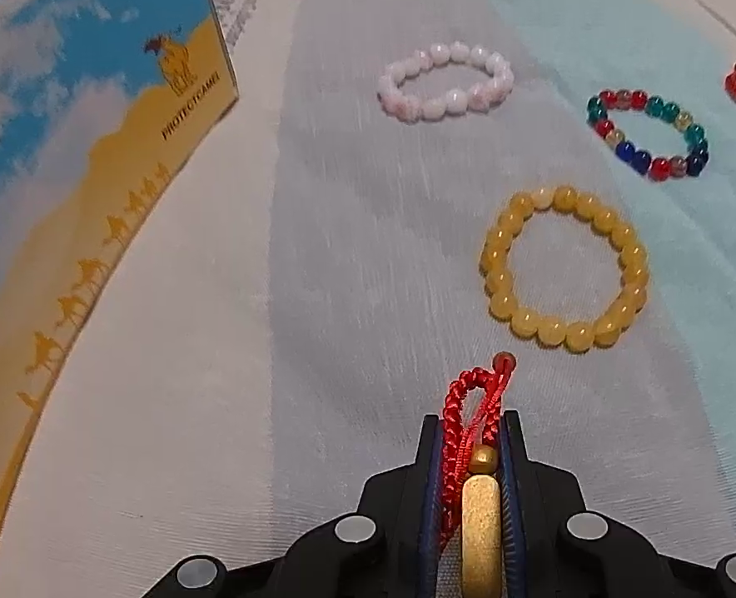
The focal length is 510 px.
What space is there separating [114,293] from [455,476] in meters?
0.17

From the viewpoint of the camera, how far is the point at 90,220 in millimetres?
193

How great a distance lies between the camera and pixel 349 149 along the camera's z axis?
0.770ft

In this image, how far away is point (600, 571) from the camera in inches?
2.42

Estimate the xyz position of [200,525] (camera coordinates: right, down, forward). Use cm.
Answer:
(-5.6, 7.0, 14.5)

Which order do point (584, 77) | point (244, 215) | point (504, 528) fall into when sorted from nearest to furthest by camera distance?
point (504, 528) < point (244, 215) < point (584, 77)

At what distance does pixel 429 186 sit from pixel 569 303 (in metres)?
0.08

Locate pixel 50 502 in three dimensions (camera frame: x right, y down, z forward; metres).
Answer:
(-0.124, 0.073, 0.155)

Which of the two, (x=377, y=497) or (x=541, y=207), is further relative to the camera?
(x=541, y=207)

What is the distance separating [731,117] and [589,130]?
0.09 metres

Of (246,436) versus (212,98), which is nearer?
(246,436)

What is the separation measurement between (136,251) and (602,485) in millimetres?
209

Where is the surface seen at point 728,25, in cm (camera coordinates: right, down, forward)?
(28.1, -23.2, 29.7)

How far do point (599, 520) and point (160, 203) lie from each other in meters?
0.23

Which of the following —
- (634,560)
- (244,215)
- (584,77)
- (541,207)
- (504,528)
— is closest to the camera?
(634,560)

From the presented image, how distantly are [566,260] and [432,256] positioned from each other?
0.05 metres

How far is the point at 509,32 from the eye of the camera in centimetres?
29.3

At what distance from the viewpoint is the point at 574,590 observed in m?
0.06

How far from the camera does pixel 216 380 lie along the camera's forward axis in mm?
174

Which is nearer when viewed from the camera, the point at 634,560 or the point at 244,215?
the point at 634,560

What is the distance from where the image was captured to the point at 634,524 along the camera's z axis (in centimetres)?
12.7

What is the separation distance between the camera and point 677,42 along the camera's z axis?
276mm

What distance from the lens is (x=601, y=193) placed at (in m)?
0.20
